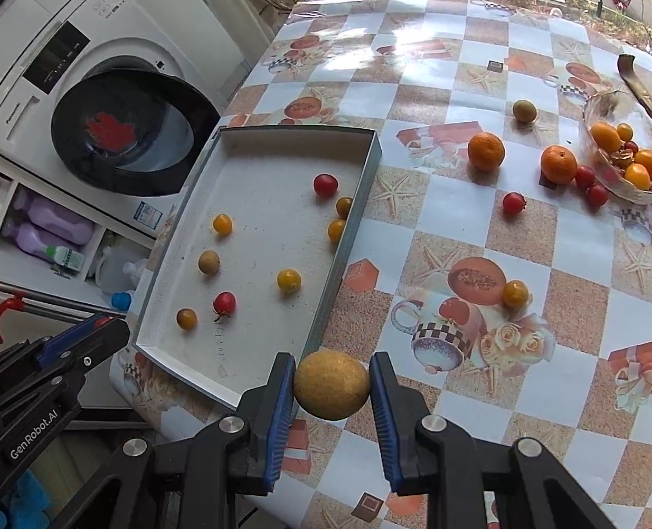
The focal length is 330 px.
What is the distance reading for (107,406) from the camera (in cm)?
73.5

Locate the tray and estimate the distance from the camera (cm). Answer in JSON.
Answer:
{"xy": [254, 259], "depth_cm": 33.8}

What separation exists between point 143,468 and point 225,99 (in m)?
1.59

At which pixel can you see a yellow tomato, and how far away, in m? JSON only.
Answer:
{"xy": [516, 294], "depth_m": 0.229}

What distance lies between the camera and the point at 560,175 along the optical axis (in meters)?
0.24

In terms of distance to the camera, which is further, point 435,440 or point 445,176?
point 445,176

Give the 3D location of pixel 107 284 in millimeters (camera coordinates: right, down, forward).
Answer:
(-747, 57, 931)

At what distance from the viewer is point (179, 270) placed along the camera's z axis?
37.5 cm

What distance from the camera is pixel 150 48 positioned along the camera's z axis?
0.77m

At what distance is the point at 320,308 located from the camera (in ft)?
0.88

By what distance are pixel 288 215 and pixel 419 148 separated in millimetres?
158

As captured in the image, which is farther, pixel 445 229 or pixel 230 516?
pixel 445 229

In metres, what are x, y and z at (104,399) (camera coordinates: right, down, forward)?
(-0.656, 0.386, 0.729)

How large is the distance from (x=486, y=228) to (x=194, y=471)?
0.29 metres

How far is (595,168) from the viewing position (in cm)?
22.7

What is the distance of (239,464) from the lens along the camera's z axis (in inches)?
2.53

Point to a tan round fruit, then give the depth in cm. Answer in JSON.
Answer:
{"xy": [332, 384], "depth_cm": 10.4}

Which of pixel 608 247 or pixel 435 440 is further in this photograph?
pixel 608 247

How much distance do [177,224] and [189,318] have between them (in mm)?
117

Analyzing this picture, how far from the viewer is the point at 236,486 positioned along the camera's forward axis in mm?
60
